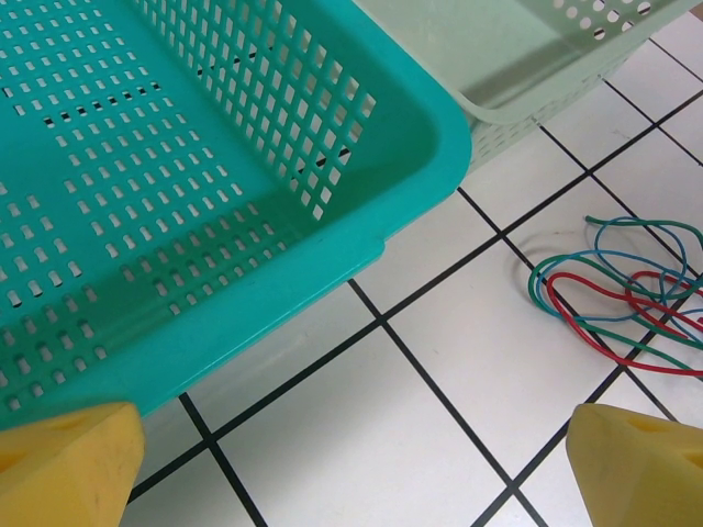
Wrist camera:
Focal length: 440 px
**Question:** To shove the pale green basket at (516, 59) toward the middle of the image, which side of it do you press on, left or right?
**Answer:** Right.

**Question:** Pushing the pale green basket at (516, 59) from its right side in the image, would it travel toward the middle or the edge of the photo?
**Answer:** The middle.

